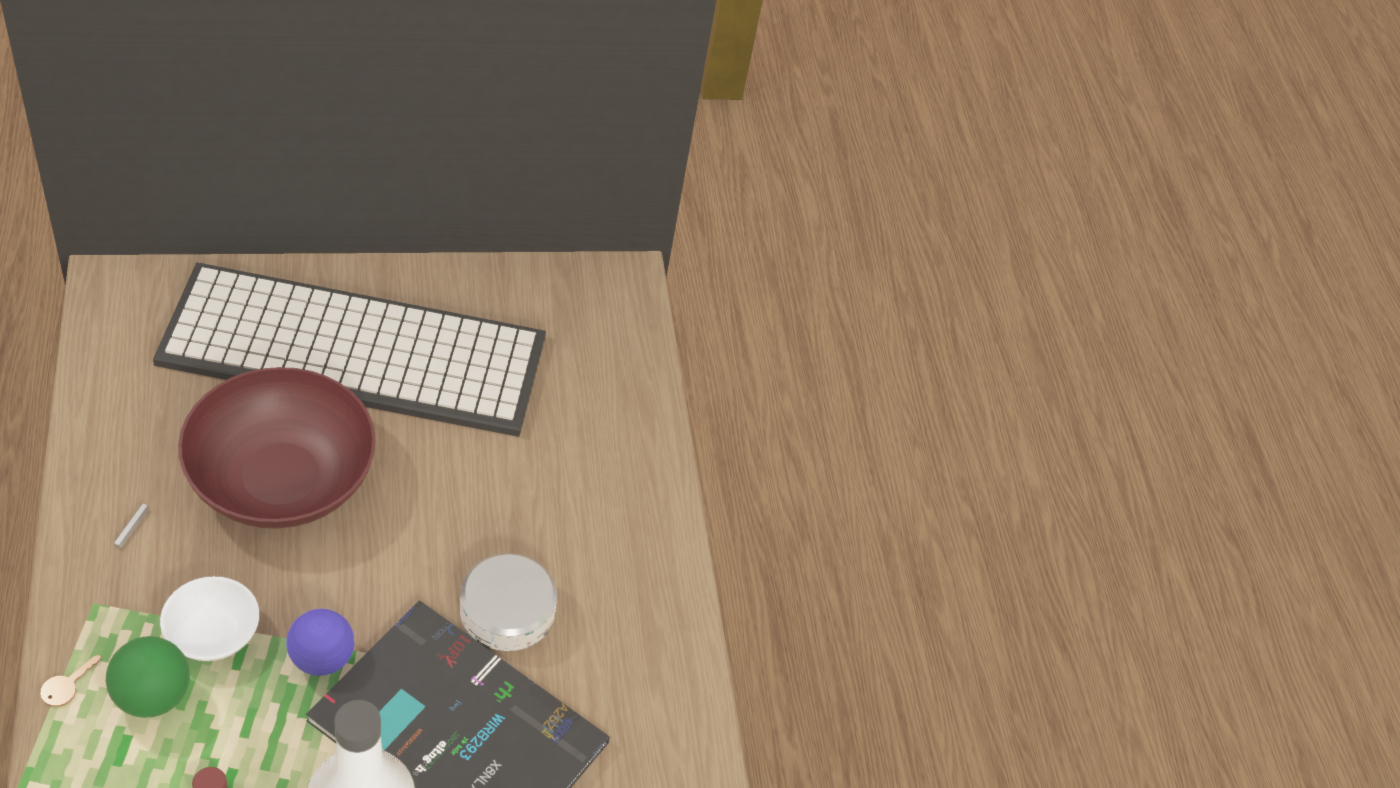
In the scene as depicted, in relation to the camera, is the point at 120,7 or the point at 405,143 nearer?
the point at 120,7

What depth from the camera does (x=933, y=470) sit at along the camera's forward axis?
262.4 cm

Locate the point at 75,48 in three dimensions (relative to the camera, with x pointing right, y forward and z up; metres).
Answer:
(-0.554, 1.525, 0.307)

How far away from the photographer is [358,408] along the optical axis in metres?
1.599

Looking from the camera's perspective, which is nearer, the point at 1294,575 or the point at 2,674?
the point at 2,674

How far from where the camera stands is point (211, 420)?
1.589m

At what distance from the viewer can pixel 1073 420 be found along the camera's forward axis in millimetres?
2724

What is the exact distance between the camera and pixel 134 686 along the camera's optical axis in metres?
1.385

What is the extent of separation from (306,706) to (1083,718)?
128.7cm

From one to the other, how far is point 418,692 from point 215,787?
0.183 m

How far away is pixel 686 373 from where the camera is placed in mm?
2675

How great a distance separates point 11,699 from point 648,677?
42.48 inches

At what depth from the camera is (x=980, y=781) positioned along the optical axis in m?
2.308

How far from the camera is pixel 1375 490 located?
2720 mm

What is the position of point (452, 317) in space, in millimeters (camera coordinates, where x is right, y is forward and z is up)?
(-248, 1722, 77)

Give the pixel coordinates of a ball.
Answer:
[147, 677]

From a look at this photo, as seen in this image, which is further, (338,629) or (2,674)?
(2,674)

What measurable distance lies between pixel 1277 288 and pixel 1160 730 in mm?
942
